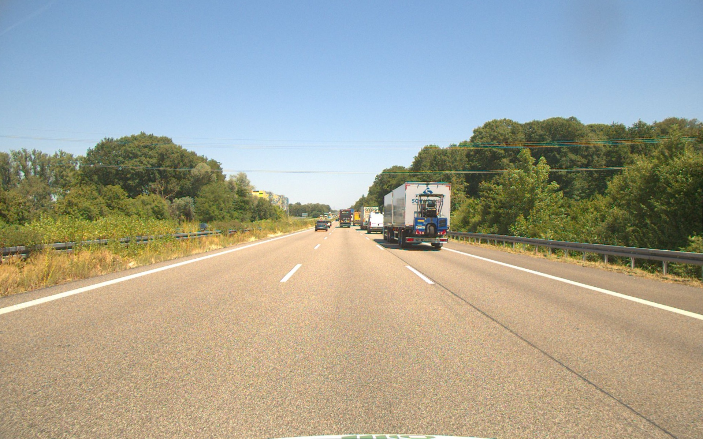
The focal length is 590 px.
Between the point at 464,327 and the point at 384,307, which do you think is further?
the point at 384,307

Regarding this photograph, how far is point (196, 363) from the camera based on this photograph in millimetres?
6273

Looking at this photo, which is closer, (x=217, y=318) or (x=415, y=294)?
(x=217, y=318)

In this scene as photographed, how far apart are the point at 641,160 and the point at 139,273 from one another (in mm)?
20056

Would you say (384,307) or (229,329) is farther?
(384,307)

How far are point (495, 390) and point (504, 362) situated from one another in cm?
125

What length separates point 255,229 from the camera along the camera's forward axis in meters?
51.5

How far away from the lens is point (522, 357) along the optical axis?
262 inches

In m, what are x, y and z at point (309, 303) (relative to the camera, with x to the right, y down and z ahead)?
(-0.88, 1.54, 10.87)

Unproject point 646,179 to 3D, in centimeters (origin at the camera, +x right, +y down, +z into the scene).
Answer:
(1194, -142, 2440)

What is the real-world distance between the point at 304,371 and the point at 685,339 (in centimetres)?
526

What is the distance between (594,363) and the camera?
6.39 metres

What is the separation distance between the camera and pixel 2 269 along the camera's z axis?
12485mm

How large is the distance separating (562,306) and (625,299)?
6.90 ft

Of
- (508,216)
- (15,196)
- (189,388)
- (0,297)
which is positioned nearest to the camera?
(189,388)

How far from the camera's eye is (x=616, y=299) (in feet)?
39.5

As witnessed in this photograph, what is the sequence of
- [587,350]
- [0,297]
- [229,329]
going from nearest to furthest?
1. [587,350]
2. [229,329]
3. [0,297]

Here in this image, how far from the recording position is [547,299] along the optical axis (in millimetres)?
11795

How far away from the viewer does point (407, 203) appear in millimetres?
31775

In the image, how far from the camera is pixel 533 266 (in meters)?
20.5

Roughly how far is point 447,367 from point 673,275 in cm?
1384

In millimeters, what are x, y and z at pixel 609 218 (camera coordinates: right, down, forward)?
(12056, 141, 28291)

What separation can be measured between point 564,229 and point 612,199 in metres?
4.91
